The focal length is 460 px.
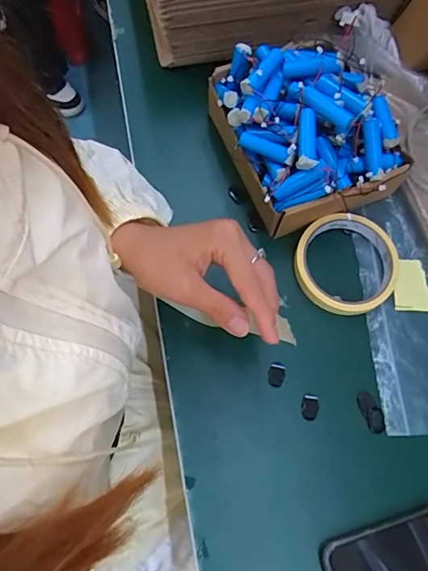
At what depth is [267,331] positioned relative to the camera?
30.1 centimetres

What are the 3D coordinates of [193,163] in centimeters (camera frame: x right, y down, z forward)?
(-2.1, -12.6, 46.4)

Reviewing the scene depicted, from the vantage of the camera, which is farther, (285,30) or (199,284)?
(285,30)

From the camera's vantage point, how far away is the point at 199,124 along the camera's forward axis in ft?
1.541

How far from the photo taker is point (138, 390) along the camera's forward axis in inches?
19.20

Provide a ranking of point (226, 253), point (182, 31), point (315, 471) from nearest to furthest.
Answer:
point (226, 253) < point (315, 471) < point (182, 31)

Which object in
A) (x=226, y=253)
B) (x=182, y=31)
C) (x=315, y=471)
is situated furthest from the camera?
(x=182, y=31)

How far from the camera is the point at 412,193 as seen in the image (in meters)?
0.437

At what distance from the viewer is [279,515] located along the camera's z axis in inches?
14.35

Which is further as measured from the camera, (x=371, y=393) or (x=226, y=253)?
(x=371, y=393)

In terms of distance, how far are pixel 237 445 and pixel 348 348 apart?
4.91 inches

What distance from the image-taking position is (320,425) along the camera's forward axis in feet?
1.269

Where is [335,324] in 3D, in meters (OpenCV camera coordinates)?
(0.109, 0.034, 0.413)

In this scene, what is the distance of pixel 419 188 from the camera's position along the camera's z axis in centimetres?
43.6

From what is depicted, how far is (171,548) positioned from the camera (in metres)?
0.510

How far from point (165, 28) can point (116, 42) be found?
92 mm

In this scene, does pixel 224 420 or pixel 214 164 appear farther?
pixel 214 164

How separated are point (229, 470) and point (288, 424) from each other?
0.060 metres

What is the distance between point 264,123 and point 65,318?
9.35 inches

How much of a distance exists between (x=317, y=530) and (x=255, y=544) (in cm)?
4.7

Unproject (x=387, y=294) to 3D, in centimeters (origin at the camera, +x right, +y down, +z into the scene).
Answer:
(15.4, 0.7, 40.5)

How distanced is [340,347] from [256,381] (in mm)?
80

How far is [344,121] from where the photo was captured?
0.351 meters
